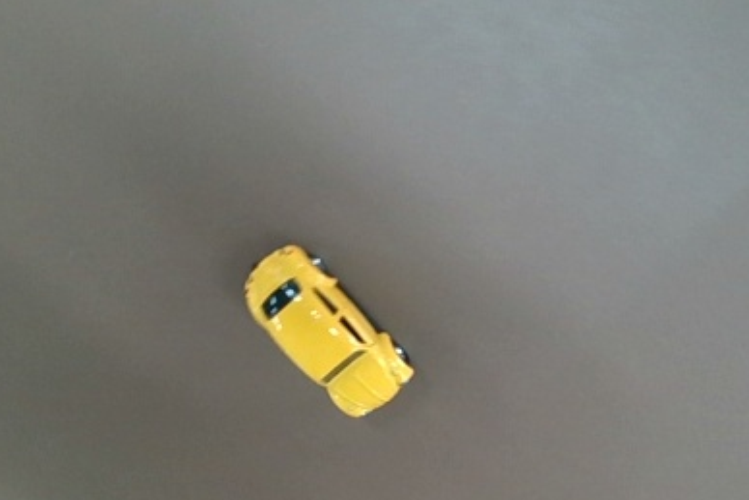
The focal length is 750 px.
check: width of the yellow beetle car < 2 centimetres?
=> no
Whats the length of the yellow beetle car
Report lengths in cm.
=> 10.5 centimetres
